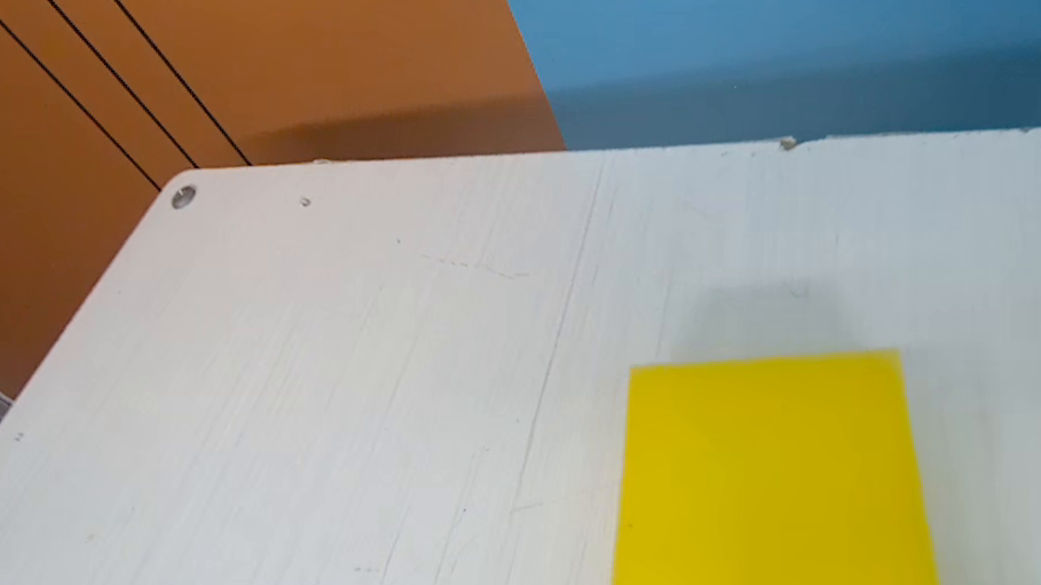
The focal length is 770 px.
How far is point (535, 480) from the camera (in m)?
0.23
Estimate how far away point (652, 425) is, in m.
0.20
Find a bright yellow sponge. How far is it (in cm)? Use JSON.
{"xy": [779, 558], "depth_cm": 17.2}
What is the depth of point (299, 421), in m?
0.27
